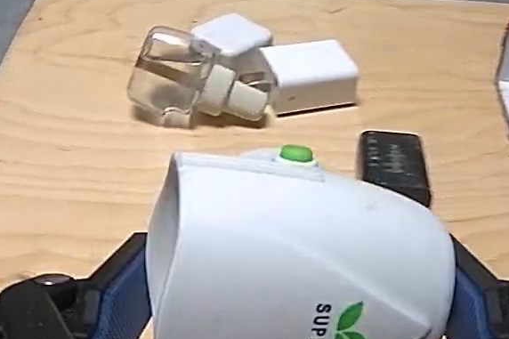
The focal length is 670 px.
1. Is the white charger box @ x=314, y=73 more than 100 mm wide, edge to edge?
No.
